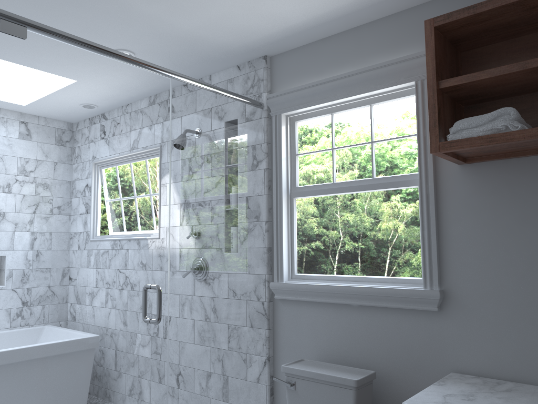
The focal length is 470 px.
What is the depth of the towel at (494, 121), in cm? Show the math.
Edges: (447, 139), (531, 126)
True span ≈ 34.8 cm
Span in pixels = √((531 - 447)² + (139 - 126)²) = 85 px
Distance from the camera = focal length × true span / span in pixels = 470 × 34.8 / 85 = 192.4 cm
